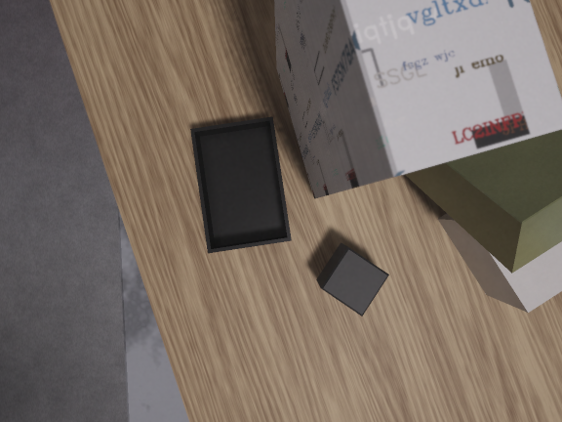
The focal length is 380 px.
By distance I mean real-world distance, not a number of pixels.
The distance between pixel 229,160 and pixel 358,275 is 11.4 cm.
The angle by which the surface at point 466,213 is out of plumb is 0 deg.
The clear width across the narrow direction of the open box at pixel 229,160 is 5.0 cm.
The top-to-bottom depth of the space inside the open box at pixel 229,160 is 1.6 cm.
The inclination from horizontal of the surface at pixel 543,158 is 42 deg.
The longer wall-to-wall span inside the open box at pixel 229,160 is 7.7 cm.
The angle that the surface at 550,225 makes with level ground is 48 deg.
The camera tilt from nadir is 0 deg.
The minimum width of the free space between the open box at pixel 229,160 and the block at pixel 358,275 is 3.0 cm.
